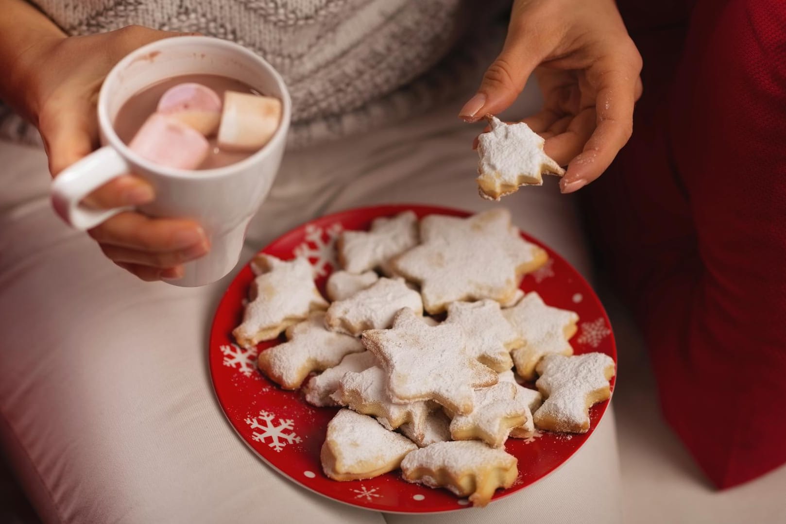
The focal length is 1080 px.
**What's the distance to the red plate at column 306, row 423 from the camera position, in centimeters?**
approx. 58.2 cm

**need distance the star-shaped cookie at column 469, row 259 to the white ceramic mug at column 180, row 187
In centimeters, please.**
approx. 23.6 cm

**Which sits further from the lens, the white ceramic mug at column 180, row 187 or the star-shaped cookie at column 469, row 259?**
the star-shaped cookie

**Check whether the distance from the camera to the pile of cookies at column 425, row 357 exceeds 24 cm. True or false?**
true

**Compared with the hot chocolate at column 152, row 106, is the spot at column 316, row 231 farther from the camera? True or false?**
true

